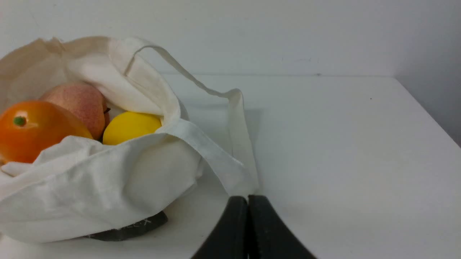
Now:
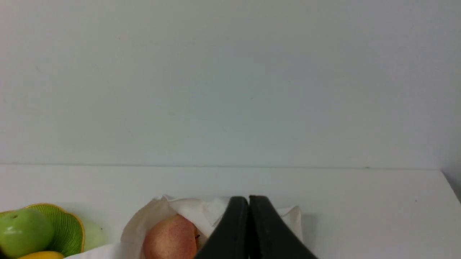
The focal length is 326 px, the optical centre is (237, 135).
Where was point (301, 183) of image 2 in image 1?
[242, 87]
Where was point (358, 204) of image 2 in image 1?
[306, 100]
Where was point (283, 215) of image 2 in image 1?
[220, 109]
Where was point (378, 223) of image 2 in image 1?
[328, 113]
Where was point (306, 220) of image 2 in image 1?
[248, 114]
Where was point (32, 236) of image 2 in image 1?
out of view
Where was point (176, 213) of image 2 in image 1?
[77, 77]
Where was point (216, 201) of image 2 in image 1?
[128, 41]
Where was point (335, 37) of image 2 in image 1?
out of view
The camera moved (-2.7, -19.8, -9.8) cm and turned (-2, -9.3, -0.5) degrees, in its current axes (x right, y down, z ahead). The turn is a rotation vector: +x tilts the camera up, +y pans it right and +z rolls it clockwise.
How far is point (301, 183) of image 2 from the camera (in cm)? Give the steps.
Same point in image 1: (242, 87)
Lens distortion: small
With the camera's turn undone = (242, 87) rotated by (2, 9.3, 0.5) degrees = (296, 75)
Shift in y = 75 − 183 = -108 px
Pixels from centre = 75 − 135 = -60 px
Depth = (focal length × move down − pixels from centre × move ahead) / shift = (326 × (-19.8) − (-60) × (-9.8)) / (-108) = (-6454.8 − 588) / (-108) = -7042.8 / (-108) = 65.2 cm
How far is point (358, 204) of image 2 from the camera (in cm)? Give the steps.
Same point in image 1: (306, 100)
Lens distortion: small
With the camera's turn undone = (306, 100) rotated by (2, 9.3, 0.5) degrees = (365, 87)
Shift in y = 87 − 204 = -117 px
Pixels from centre = 87 − 135 = -48 px
Depth = (focal length × move down − pixels from centre × move ahead) / shift = (326 × (-19.8) − (-48) × (-9.8)) / (-117) = (-6454.8 − 470.4) / (-117) = -6925.2 / (-117) = 59.2 cm
